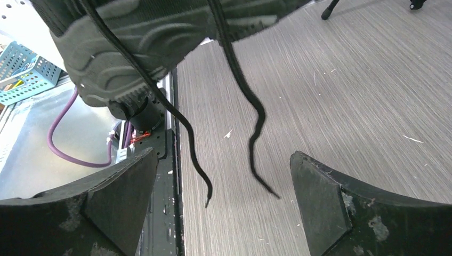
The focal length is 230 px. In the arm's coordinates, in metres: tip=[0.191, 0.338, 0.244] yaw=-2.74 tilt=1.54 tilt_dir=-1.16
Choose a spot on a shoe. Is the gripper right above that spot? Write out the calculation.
Shoe: pixel (160, 28)
Spot straight below the gripper: (266, 235)
Error right in the picture: about -0.011 m
Error up in the picture: about 0.031 m
Picture right, in the arm's axes = (cos(yaw), sin(yaw)) = (cos(-2.74), sin(-2.74)) = (-0.920, -0.391)
Picture up, in the arm's axes = (-sin(yaw), cos(yaw)) = (0.391, -0.920)
Move = error right * picture right + error up * picture up = -0.011 * (-0.920, -0.391) + 0.031 * (0.391, -0.920) = (0.022, -0.024) m
New position = tip + move = (0.191, 0.338) + (0.022, -0.024) = (0.213, 0.314) m
Distance to move = sqrt(0.022^2 + (-0.024)^2) = 0.033 m
Lined up (within 0.02 m)? 0.033 >= 0.02, so no
